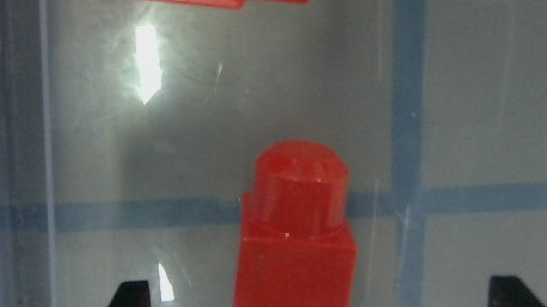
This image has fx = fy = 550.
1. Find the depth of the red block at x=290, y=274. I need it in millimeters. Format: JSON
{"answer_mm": 147}
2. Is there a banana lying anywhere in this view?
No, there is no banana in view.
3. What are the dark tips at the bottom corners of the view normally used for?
They are normally used for gripping and holding objects.
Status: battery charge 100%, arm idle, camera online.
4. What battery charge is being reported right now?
100%
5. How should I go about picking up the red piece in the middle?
Grip its sides gently
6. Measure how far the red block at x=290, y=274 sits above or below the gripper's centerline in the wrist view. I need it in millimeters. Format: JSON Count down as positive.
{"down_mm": -11}
